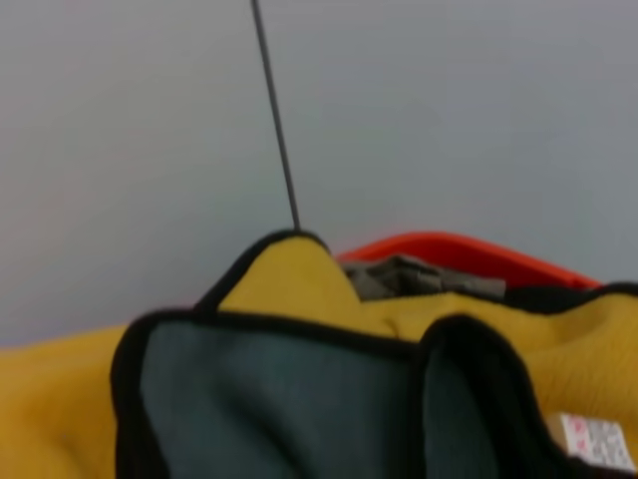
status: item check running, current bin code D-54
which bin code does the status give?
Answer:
D-54
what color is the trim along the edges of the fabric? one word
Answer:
black
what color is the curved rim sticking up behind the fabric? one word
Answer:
red
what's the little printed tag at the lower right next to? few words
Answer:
the yellow fabric
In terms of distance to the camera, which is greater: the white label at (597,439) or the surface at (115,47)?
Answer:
surface at (115,47)
